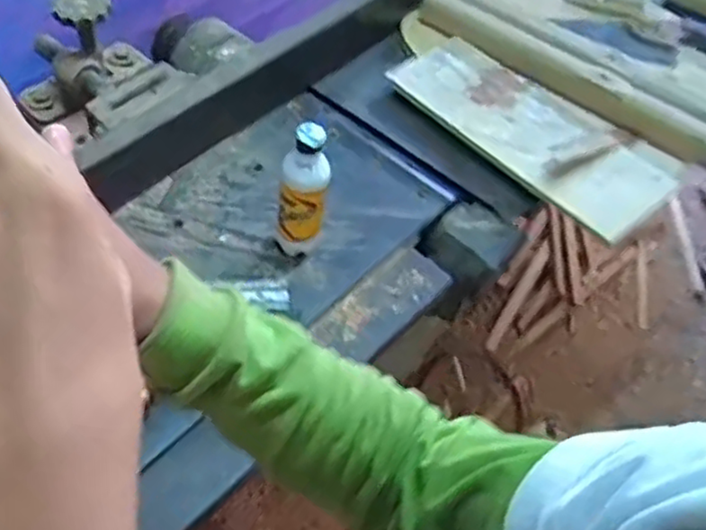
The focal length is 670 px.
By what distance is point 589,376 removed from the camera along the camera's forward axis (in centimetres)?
187.2

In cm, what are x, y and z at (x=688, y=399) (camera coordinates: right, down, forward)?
(77.5, 32.7, 176.3)

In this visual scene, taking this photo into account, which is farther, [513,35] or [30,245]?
[513,35]

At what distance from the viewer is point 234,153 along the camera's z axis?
972 millimetres

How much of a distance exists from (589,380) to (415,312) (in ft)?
3.69

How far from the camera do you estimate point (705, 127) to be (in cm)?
103.4

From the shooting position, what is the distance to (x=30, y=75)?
0.93 metres

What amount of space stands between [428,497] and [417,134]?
2.410 ft

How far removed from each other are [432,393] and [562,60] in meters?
0.90

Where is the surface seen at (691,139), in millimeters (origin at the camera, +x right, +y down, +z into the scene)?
(453, -170, 1047)

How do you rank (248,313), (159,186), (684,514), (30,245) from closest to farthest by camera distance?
(30,245) → (684,514) → (248,313) → (159,186)

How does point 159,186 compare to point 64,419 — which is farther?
point 159,186

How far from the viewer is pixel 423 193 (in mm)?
998

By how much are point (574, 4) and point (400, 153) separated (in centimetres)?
44.2

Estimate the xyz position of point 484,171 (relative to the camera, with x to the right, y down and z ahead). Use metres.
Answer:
(0.175, -0.129, 1.011)

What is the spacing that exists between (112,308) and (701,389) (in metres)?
1.87

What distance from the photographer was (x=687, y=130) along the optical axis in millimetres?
1045

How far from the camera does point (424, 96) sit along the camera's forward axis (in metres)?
1.07

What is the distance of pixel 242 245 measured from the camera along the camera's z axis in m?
0.87

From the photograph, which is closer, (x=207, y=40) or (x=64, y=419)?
(x=64, y=419)

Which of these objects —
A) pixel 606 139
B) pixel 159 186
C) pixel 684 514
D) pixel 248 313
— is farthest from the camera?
pixel 606 139

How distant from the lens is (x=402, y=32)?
115.9 centimetres

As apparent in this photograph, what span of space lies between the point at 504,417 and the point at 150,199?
3.876 feet
